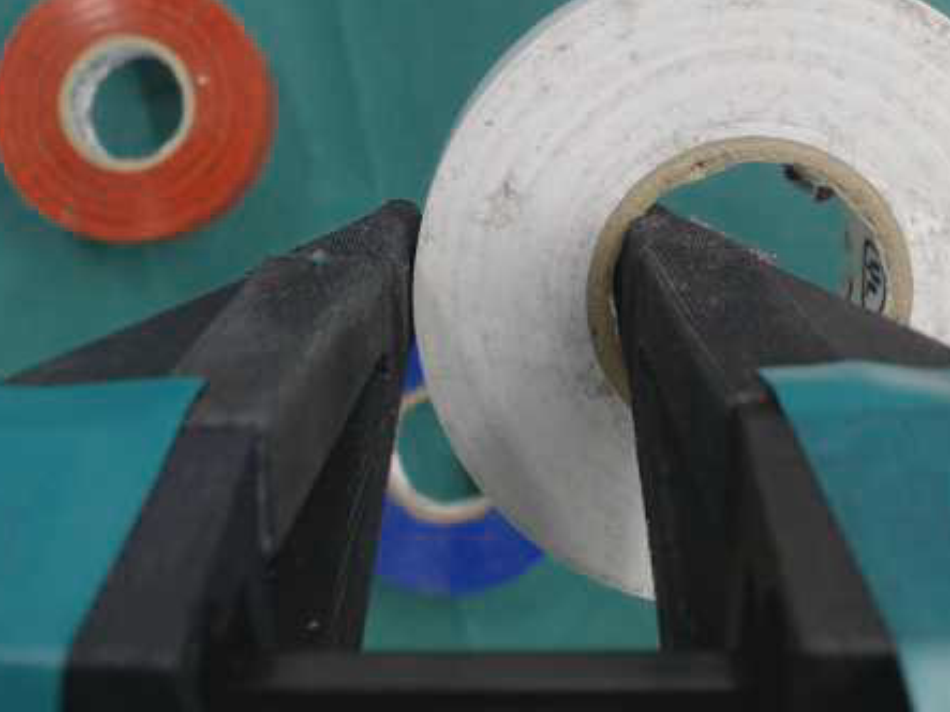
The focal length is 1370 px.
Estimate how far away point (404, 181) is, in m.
0.393
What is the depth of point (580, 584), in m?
0.381
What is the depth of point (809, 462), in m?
0.090
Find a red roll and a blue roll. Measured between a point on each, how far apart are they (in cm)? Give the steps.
Red roll: at (106, 20), depth ≈ 37.9 cm
Blue roll: at (444, 550), depth ≈ 36.7 cm
Difference across the image ≈ 17.2 cm
Depth difference = 37.9 − 36.7 = 1.2 cm
Total distance = √(difference across the image² + depth difference²) = √(17.2² + 1.2²) = 17.2 cm
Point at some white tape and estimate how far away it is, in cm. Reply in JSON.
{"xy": [687, 69], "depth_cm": 14.4}
